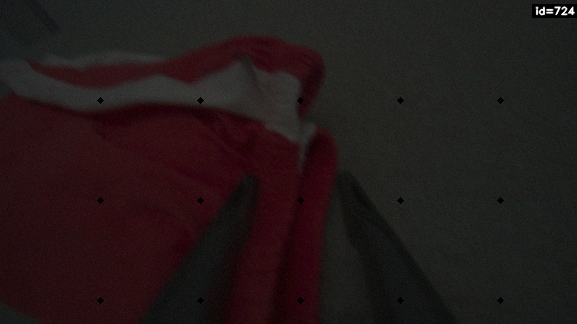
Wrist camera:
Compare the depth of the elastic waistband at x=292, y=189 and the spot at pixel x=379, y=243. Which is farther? The elastic waistband at x=292, y=189
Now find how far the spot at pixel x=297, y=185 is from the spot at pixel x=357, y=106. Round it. 2 inches
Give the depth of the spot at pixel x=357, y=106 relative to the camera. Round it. 5 inches
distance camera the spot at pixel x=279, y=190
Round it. 4 inches
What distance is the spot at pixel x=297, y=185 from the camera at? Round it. 4 inches
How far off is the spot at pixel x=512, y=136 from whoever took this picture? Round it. 4 inches
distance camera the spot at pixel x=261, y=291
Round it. 3 inches
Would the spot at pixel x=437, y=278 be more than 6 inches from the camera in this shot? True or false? False
